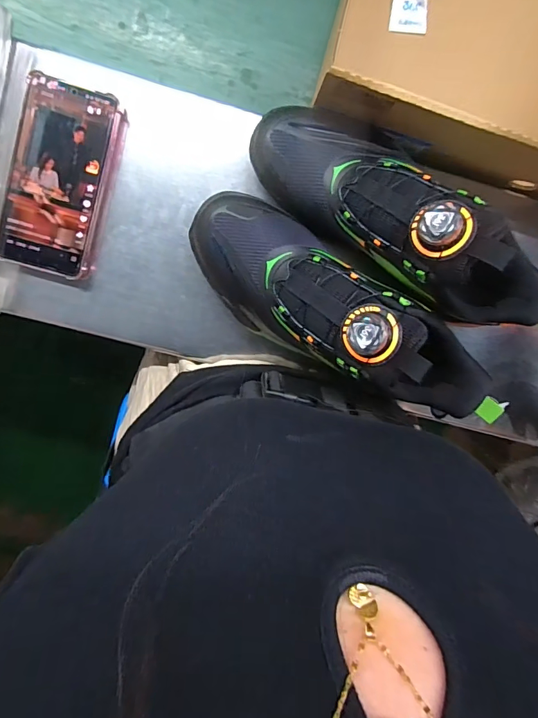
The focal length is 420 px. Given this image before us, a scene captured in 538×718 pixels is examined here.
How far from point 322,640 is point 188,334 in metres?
0.305

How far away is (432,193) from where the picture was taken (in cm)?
28.8

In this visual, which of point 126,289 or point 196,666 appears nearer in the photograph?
point 196,666

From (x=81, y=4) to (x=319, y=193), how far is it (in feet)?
0.971

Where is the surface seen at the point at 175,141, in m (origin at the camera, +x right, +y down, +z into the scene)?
(-0.089, -0.208, 0.386)

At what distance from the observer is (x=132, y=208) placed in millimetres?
382

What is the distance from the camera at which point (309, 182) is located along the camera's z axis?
0.318 metres

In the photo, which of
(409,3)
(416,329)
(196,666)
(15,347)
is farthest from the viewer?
(15,347)

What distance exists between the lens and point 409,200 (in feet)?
0.948

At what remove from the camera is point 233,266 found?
0.335 meters

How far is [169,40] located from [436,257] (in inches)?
12.90

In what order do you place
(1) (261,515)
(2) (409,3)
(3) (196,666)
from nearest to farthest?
(3) (196,666)
(1) (261,515)
(2) (409,3)

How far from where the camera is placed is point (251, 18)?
0.370 metres

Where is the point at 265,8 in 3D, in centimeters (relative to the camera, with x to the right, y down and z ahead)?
(-0.3, -33.4, 36.8)

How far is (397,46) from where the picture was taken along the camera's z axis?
373mm

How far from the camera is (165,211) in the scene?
15.12 inches

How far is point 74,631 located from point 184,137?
0.381m

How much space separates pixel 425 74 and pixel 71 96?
331mm

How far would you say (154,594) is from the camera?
172 mm

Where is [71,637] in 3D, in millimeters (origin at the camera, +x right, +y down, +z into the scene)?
(-76, 106, 179)

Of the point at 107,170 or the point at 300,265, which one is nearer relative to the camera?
the point at 300,265

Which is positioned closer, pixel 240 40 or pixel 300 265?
pixel 300 265

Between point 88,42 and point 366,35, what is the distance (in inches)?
10.33
